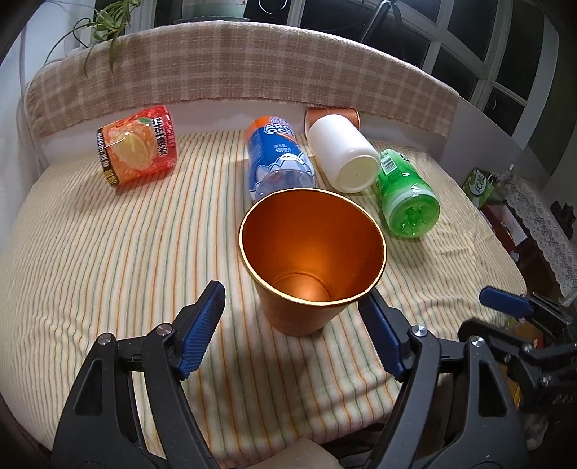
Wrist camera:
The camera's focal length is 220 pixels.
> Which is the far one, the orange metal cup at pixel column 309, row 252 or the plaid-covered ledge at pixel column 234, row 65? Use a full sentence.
Of the orange metal cup at pixel column 309, row 252 and the plaid-covered ledge at pixel column 234, row 65, the one with the larger depth is the plaid-covered ledge.
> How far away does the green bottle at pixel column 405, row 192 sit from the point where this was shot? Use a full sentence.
The distance between the camera and the green bottle at pixel column 405, row 192 comes out to 20.4 cm.
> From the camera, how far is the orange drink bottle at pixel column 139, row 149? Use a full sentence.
From where the picture was taken, the orange drink bottle at pixel column 139, row 149 is about 19.4 cm away.
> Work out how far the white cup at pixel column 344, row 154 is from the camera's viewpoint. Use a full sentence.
From where the picture was taken, the white cup at pixel column 344, row 154 is about 23.3 cm away.
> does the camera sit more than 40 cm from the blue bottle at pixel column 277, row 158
No.
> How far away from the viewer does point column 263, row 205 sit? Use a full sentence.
The distance between the lens and point column 263, row 205 is 12.0 cm.
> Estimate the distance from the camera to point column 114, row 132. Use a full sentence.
The distance between the lens and point column 114, row 132 is 17.2 cm.
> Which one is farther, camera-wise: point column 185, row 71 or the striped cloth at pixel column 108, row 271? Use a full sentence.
Looking at point column 185, row 71 and the striped cloth at pixel column 108, row 271, the one further back is point column 185, row 71.
